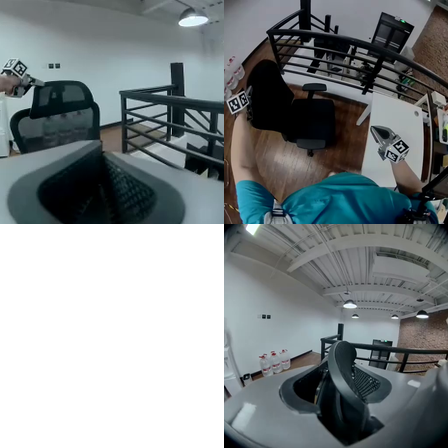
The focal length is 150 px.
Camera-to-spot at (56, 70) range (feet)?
approx. 8.1 ft
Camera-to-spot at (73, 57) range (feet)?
approx. 8.3 ft
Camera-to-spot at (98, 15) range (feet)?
approx. 8.3 ft
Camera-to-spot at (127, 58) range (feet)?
approx. 9.8 ft
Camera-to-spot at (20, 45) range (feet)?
approx. 6.9 ft
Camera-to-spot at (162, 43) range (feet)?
approx. 10.8 ft
